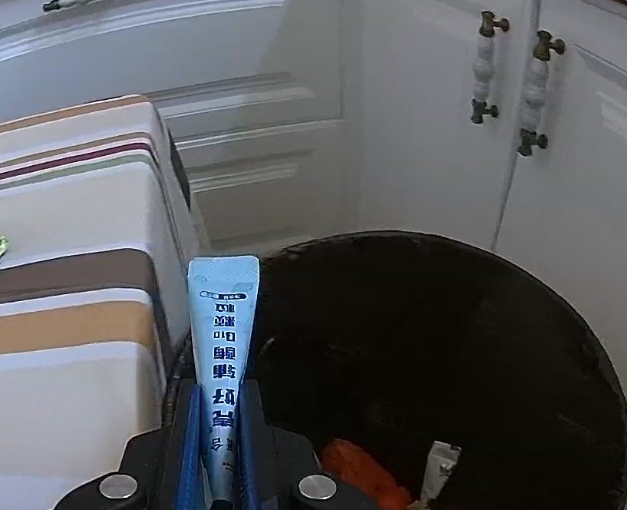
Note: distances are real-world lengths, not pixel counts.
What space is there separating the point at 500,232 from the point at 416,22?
0.936 ft

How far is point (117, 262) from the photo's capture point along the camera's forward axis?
21.0 centimetres

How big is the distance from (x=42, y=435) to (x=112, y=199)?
0.505 feet

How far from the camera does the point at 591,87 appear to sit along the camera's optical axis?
32.7 centimetres

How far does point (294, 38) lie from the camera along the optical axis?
0.70 m

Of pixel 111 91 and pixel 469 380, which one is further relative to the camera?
pixel 111 91

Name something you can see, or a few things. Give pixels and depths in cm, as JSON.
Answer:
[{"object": "black bin", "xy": [526, 321], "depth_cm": 31.0}, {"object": "orange scrap", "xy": [361, 466], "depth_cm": 36.2}, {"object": "light blue tube", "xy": [219, 321], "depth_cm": 13.4}]

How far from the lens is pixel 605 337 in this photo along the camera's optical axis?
1.185ft

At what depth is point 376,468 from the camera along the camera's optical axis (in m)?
0.37

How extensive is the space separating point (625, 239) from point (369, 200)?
57.6cm

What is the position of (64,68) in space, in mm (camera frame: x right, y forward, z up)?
(-364, 609, 292)

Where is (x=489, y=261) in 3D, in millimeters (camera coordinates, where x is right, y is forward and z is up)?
(126, 321, -3)

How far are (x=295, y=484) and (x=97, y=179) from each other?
9.97 inches

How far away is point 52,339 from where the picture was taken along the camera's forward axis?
0.17m

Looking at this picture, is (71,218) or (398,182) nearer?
(71,218)

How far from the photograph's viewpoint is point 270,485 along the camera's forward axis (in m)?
0.08

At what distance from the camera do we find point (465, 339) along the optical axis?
0.34 metres

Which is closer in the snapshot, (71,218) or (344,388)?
(71,218)
